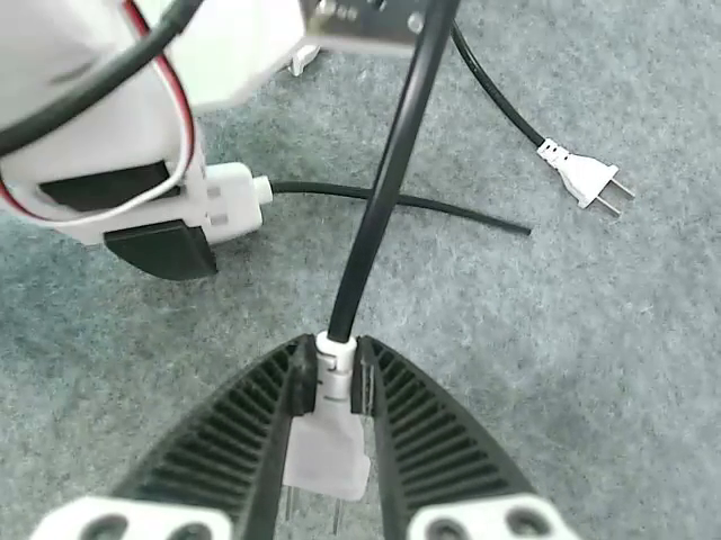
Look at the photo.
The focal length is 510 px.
Find the distance between the flat white plug at pixel (328, 444) and the camera. -> Depth: 5.6 inches.
How long would a straight line from the spot at pixel (541, 469) to the spot at pixel (308, 100) be? -> They're about 8.2 inches apart.
How much distance separates the camera from the spot at pixel (308, 100)? -> 10.1 inches, roughly.
